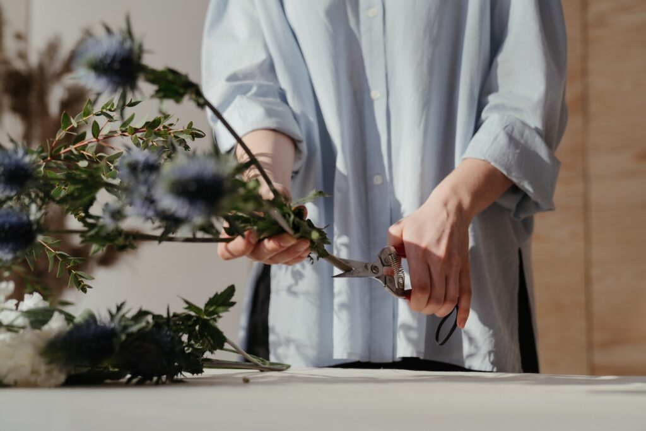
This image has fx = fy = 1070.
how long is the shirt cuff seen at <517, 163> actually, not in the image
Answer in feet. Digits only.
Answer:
0.5
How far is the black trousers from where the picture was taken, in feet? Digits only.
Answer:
4.9
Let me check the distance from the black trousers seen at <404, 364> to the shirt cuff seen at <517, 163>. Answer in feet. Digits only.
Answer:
1.1
